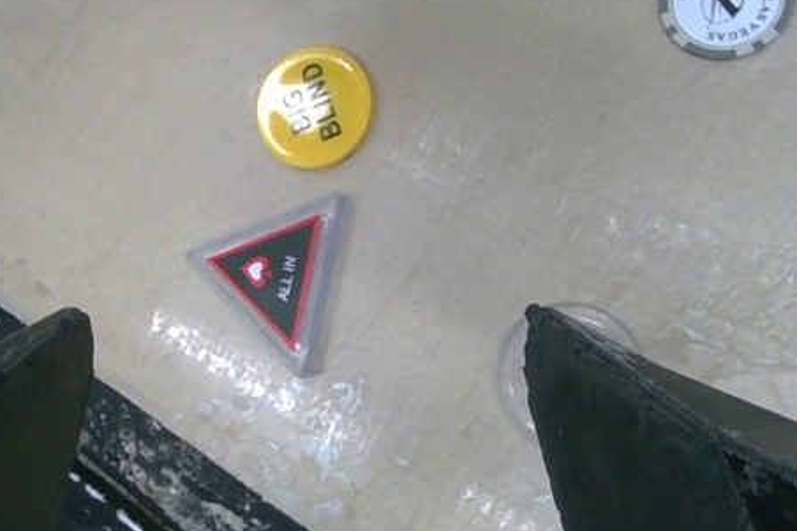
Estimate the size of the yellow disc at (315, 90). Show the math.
True span ≈ 5.0 cm
Edges: (315, 46), (315, 170)
Span in pixels = 170 - 46 = 124 px
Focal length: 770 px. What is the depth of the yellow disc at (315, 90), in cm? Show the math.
Distance = focal length * true span / span in pixels = 770 * 5.0 / 124 = 31.0 cm
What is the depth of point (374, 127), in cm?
30.0
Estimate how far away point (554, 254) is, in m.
0.27
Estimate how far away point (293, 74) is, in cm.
31.2
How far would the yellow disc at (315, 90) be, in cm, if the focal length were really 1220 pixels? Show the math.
Distance = focal length * true span / span in pixels = 1220 * 5.0 / 124 = 49.2 cm
